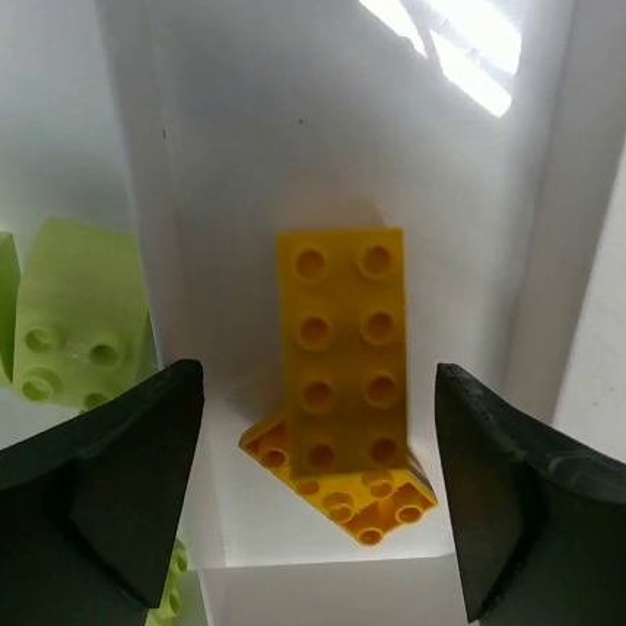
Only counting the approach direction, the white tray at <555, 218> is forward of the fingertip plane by 4.0 cm.
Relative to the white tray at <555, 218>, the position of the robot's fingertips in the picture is lower.
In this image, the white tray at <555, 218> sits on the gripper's right.
